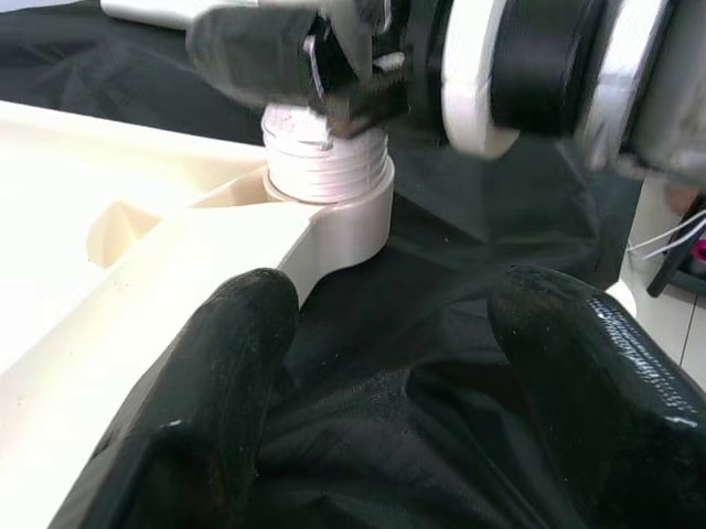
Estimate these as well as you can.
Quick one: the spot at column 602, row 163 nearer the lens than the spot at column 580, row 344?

no

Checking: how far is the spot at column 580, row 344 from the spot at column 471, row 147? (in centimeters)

Around 7.5 cm, point to point.

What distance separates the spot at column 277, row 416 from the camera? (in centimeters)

16.6 cm from the camera.

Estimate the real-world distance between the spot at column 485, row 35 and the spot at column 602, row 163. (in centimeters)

Roughly 4.4 cm in a straight line.

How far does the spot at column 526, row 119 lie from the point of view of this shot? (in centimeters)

The spot at column 526, row 119 sits about 11.3 cm away.

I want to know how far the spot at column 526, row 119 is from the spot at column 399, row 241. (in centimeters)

Just about 13.6 cm.

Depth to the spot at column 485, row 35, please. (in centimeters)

Roughly 10.4 cm.

